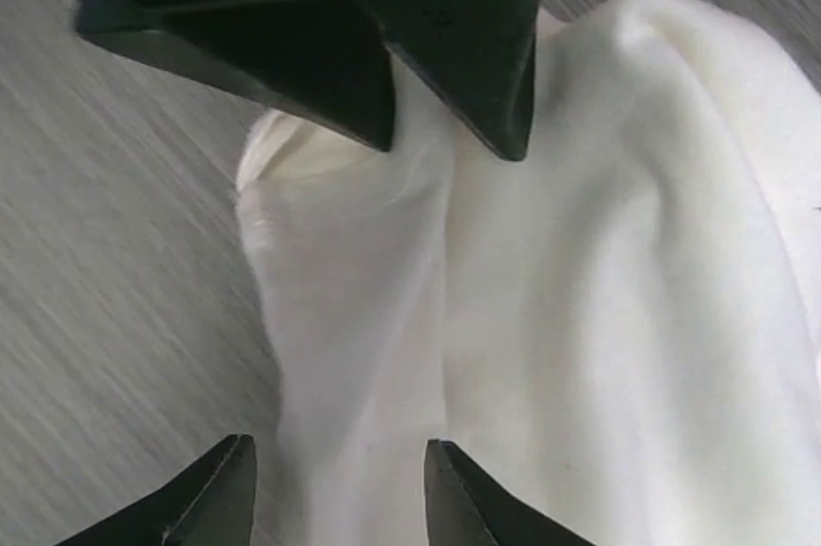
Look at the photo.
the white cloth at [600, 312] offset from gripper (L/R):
right: 58 mm
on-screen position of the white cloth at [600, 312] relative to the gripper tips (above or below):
above
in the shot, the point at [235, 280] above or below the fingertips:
above
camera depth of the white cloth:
151 mm
